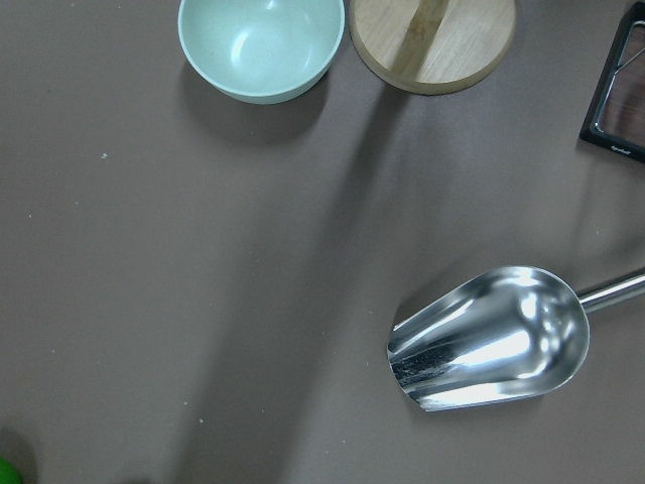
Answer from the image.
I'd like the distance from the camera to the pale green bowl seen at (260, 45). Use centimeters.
Roughly 42.3 cm.

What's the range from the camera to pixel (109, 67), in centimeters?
Roughly 43.5 cm.

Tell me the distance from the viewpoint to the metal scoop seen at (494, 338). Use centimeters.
Roughly 37.0 cm.

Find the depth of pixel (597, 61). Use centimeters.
Roughly 42.1 cm.

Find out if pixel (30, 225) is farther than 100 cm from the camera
No.

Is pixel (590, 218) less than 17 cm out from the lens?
No.

